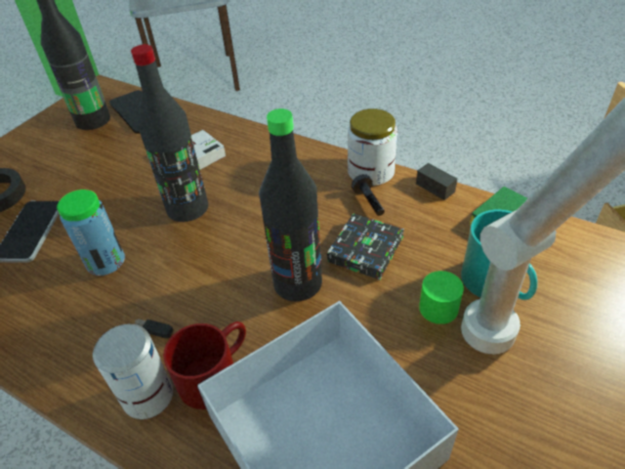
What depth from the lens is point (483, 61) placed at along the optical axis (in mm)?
2833

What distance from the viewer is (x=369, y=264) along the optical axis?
0.833 meters

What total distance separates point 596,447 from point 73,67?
42.44 inches

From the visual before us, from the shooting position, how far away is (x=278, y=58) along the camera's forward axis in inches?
116.81

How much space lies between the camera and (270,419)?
0.686 m

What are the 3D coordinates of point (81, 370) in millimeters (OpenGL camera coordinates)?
(-319, -188, -753)

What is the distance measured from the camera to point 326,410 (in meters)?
0.690

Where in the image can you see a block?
(437, 181)

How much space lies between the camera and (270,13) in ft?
11.073

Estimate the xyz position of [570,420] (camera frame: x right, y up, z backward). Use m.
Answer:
(0.316, -0.228, -0.668)

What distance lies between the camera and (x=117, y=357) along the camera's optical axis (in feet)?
2.040

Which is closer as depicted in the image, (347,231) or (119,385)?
(119,385)

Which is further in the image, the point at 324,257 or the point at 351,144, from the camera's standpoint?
the point at 351,144

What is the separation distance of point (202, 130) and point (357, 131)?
1.144 ft

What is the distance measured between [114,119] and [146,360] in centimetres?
72.7

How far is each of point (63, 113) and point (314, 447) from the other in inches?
37.45

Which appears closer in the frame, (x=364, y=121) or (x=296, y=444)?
(x=296, y=444)

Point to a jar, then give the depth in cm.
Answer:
[372,145], 92.3 cm

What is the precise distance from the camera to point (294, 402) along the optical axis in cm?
70.1
